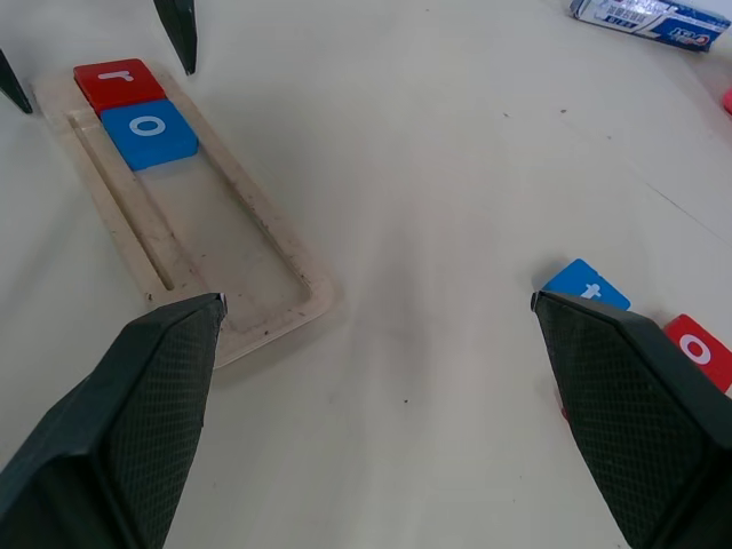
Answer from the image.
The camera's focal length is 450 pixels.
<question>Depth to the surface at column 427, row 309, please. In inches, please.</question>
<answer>7.1 in</answer>
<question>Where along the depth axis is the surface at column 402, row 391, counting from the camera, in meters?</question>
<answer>0.158 m</answer>
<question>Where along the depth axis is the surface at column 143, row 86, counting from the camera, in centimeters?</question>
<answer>20.6 cm</answer>
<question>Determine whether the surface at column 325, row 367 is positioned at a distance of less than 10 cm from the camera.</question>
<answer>no</answer>
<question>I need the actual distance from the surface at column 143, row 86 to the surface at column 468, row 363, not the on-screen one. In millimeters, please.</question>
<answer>188 mm</answer>
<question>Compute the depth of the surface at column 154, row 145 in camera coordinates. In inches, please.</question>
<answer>7.4 in</answer>
